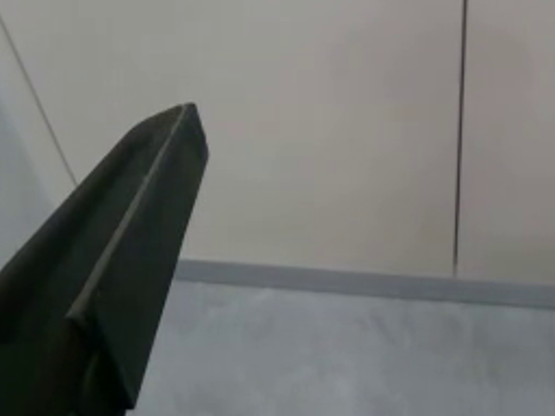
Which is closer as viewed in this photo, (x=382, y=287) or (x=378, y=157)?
(x=378, y=157)

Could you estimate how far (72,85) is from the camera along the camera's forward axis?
688 millimetres

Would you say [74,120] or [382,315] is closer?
[74,120]

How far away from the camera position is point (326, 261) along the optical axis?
78.9 cm

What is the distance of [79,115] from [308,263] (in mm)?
282

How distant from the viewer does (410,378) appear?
81.1cm

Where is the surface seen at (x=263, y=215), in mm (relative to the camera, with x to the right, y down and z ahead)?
(-12, 7, 757)

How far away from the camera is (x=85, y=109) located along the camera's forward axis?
70.4 centimetres

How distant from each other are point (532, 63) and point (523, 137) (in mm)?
80

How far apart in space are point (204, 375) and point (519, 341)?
1.222 ft

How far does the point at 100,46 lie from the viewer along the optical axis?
647 mm

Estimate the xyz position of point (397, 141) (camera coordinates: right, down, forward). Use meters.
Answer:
(0.112, -0.062, 0.643)

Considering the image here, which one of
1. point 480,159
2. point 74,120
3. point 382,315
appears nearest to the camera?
point 480,159

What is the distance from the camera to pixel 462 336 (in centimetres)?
83.2

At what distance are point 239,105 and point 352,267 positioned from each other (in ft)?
0.78

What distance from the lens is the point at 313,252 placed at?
2.569ft

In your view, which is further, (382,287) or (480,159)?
(382,287)

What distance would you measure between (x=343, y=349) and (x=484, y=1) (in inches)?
18.69

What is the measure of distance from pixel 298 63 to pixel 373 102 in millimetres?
75

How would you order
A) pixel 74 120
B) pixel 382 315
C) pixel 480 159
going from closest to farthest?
pixel 480 159 < pixel 74 120 < pixel 382 315

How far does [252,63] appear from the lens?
0.62m

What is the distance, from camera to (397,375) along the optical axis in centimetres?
81.4

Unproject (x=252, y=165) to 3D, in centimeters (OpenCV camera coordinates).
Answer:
(-2.2, -4.3, 70.8)
